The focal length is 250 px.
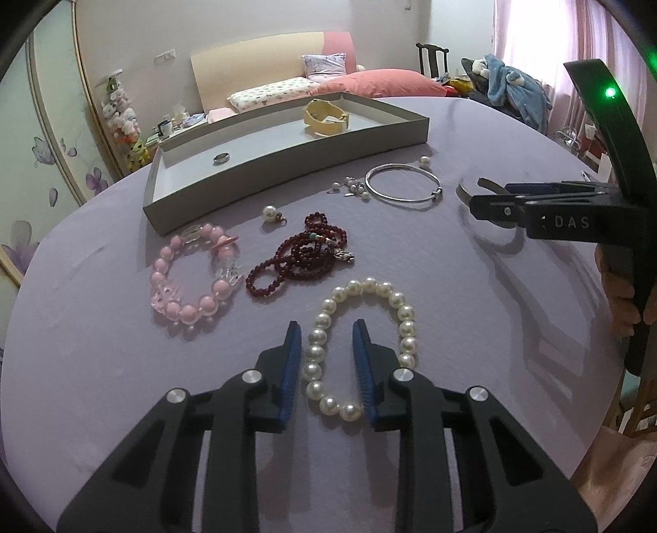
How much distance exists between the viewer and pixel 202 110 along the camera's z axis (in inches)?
62.01

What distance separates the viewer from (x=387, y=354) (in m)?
0.090

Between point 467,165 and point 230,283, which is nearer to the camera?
point 230,283

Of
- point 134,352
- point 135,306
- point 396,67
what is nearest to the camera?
point 134,352

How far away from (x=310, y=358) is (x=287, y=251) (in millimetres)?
77

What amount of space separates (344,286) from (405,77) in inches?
58.43

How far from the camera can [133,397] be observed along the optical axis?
0.103m

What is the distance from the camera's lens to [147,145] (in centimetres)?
134.1

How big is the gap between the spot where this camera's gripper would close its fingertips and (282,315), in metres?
0.027

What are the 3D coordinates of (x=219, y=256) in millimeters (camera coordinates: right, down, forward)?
(-72, -7, 159)

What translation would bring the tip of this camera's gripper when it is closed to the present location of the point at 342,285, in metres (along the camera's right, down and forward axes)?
(0.009, -0.024, 0.017)

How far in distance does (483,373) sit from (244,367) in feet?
0.408

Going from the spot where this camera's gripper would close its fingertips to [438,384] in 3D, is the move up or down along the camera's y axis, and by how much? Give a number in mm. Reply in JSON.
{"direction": "down", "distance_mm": 22}

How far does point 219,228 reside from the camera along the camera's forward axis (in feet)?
0.570

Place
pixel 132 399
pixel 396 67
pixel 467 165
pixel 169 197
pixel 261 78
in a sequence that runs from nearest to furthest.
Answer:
pixel 132 399 < pixel 169 197 < pixel 467 165 < pixel 261 78 < pixel 396 67

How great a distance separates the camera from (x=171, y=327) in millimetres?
134

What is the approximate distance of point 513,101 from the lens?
1.166 m

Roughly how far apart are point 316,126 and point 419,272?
0.786 feet

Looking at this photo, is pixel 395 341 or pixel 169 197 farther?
pixel 169 197

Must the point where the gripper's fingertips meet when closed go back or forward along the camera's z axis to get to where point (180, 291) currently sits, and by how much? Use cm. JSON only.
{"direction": "forward", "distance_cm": 2.1}

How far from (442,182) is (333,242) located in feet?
0.441

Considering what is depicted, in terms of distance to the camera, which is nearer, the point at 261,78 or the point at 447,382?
the point at 447,382

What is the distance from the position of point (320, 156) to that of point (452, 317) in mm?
179

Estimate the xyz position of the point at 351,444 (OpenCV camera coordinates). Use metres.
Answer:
(0.010, 0.079, 0.091)

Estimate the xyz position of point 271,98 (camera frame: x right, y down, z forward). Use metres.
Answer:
(-0.392, -1.177, 1.437)

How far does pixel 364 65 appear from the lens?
193.6 centimetres

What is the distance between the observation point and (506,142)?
0.992 ft
